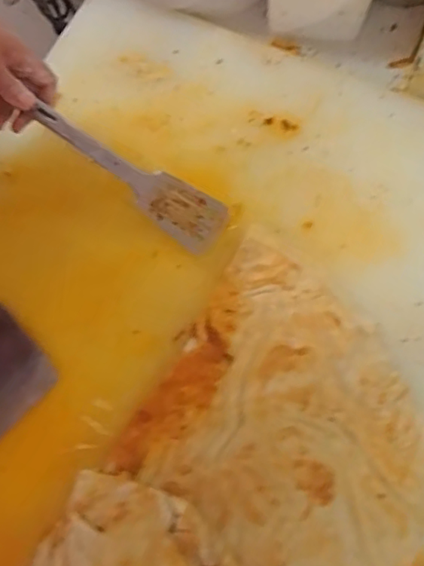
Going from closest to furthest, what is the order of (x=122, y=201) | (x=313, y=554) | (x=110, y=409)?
(x=313, y=554)
(x=110, y=409)
(x=122, y=201)

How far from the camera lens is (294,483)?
0.514 m

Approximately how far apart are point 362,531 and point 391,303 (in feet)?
0.651

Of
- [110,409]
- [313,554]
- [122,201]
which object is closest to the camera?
[313,554]

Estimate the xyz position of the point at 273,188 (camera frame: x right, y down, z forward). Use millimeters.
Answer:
(64, -100, 620)

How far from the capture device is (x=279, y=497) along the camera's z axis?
0.512 metres

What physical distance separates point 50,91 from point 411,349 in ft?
1.386

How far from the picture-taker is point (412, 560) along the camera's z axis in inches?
19.44

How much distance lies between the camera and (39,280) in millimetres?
596

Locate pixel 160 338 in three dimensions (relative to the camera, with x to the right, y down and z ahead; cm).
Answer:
(-4.9, 5.0, 57.3)

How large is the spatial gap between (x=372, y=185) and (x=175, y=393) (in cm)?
28.4

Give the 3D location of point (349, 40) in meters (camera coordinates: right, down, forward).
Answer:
(0.165, -0.290, 0.690)

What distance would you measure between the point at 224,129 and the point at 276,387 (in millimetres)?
279

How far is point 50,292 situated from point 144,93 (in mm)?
244

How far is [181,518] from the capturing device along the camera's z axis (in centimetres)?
50.3

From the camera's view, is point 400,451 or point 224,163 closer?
point 400,451

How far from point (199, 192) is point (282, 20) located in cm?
25.6

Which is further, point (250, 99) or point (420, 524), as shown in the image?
point (250, 99)

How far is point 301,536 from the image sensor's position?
19.75 inches

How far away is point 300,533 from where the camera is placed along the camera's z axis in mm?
502

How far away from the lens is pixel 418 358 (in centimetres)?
55.6

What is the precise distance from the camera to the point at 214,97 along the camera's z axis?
0.647 meters

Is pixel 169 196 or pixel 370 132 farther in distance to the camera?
pixel 370 132
